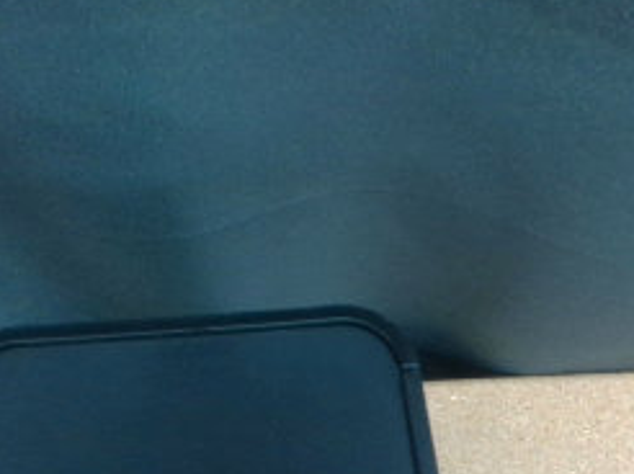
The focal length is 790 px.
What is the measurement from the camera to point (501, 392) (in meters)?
0.522

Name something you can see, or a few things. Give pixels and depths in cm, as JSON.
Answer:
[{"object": "dark rounded panel", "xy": [173, 449], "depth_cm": 18.6}]

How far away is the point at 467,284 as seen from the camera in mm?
428

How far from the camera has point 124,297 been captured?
16.16 inches

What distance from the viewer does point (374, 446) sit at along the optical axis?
0.189 metres

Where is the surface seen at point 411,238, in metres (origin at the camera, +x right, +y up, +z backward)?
(0.047, -0.001, -0.394)

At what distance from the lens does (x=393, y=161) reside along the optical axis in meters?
0.333

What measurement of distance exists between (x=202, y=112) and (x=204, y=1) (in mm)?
50

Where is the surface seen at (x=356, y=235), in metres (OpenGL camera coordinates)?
(0.020, 0.001, -0.390)

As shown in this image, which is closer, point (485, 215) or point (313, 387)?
point (313, 387)

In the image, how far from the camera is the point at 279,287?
42.2cm

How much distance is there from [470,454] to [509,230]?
194 millimetres

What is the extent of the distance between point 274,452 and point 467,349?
1.112 feet

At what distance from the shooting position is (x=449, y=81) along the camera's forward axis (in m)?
0.286

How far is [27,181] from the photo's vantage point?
315 mm

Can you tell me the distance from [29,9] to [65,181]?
0.091 metres

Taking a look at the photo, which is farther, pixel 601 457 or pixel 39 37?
pixel 601 457

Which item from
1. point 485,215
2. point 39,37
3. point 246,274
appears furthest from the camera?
point 246,274
